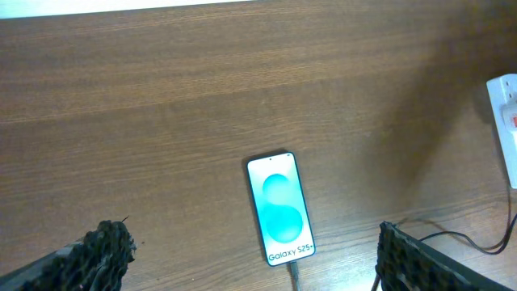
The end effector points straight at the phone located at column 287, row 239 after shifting 4 cm to the right and 22 cm down.
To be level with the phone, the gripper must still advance 21 cm.
